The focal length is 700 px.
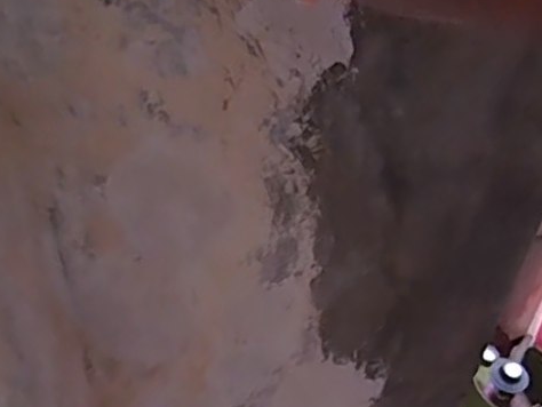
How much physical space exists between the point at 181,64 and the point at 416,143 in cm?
21.9

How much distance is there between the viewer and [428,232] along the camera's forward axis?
71.3 centimetres

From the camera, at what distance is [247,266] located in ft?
2.261

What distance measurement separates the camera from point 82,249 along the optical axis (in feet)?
2.071

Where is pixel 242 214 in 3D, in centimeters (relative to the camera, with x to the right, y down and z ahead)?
(-2.5, 1.2, 64.1)

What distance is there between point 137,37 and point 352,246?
1.005 ft

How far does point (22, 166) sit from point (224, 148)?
15.7cm

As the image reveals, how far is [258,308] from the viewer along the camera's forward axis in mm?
738

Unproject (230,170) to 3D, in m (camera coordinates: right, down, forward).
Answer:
(-0.034, -0.025, 0.603)

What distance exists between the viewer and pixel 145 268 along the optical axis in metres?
0.667

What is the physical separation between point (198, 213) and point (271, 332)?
0.210 meters

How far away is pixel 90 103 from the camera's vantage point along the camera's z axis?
535 mm

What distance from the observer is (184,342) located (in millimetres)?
768

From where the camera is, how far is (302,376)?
87.9 cm

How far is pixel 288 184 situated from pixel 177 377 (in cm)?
31.6

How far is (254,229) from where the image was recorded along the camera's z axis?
0.656m

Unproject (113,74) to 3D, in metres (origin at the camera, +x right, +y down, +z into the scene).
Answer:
(-0.111, -0.089, 0.521)
